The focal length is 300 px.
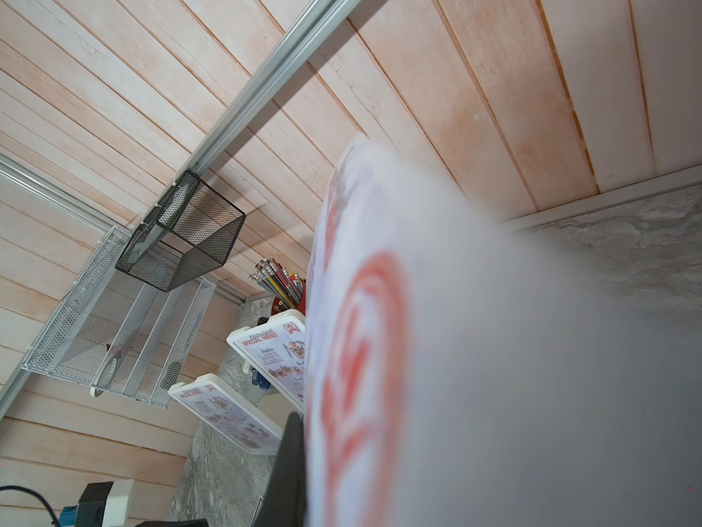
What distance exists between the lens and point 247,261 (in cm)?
78.3

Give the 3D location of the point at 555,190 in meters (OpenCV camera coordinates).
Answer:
(0.274, -0.093, 0.452)

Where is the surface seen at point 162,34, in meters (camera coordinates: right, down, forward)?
(-0.249, -0.282, 0.351)

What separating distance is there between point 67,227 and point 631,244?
1.083 meters

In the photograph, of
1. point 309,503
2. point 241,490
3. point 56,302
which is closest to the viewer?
point 309,503

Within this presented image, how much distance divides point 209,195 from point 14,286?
21.95 inches

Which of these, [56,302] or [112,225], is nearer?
[56,302]

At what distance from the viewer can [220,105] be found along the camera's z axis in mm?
420

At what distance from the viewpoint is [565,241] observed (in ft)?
1.374

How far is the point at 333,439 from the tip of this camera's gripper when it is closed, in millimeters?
18

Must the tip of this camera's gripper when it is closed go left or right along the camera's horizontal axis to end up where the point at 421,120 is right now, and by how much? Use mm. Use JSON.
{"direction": "right", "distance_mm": 103}

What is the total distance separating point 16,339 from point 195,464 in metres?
0.508

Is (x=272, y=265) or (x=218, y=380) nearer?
(x=218, y=380)

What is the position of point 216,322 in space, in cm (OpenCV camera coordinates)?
(-44.1, 17.9, 90.5)

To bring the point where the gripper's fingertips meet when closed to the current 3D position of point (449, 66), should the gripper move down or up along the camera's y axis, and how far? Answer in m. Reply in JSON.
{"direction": "up", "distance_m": 0.254}

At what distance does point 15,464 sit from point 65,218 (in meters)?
0.532

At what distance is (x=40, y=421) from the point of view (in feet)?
1.862

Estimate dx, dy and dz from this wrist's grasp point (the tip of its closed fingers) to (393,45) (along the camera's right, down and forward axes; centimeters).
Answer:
(5.9, -27.5, 24.0)

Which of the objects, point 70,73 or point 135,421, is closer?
point 70,73

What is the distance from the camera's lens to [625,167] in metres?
0.409

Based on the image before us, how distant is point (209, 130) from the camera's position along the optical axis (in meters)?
0.419

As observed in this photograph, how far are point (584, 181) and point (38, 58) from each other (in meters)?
0.815

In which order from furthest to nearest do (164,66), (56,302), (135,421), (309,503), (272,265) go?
(135,421), (56,302), (272,265), (164,66), (309,503)

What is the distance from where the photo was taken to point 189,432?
793 mm

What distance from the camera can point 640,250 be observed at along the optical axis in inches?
14.51

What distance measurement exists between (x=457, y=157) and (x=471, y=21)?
0.154m

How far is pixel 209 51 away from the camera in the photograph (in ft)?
1.184
